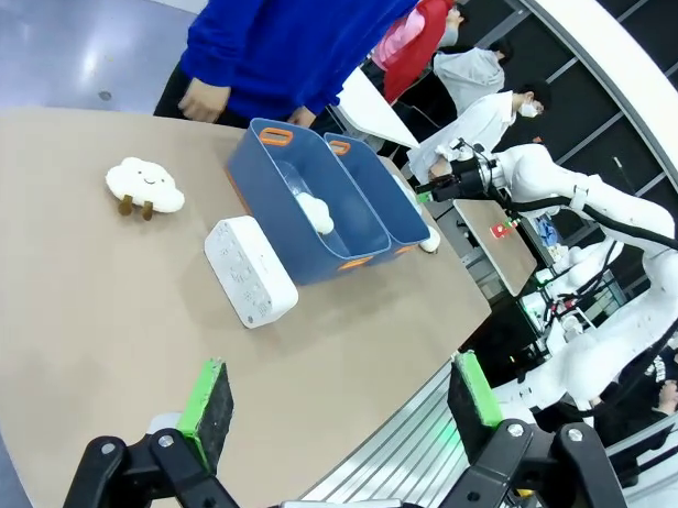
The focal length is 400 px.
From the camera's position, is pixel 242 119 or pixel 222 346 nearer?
pixel 222 346

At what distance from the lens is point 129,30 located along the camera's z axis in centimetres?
209.4

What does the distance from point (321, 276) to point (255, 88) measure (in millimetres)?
437

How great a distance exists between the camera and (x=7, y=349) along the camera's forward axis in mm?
266

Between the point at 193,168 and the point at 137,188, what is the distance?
15.7cm

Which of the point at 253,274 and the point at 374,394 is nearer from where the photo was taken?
the point at 253,274

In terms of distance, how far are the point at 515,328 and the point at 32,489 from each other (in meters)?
2.117

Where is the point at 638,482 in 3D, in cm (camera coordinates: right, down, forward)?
(197.7, 149.4, 176.7)

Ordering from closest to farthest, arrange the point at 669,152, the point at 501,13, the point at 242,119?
the point at 242,119 < the point at 669,152 < the point at 501,13

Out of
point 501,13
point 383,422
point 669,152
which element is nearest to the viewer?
point 383,422

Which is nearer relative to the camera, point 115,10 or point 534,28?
point 115,10

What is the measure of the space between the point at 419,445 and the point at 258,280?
599 millimetres

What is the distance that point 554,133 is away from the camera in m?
3.757

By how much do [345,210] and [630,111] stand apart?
157.70 inches

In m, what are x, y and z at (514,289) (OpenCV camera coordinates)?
(0.942, 0.189, 2.000)

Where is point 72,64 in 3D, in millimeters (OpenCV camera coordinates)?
(-1399, -1002, 1594)

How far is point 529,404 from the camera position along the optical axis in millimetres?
905

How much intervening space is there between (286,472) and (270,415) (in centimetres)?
7.1

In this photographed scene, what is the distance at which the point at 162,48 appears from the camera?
224.8 centimetres

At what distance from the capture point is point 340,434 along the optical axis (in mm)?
494

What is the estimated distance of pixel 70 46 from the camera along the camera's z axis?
1.641 meters

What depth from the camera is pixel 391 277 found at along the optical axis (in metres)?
0.833

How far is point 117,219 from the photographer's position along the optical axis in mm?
438
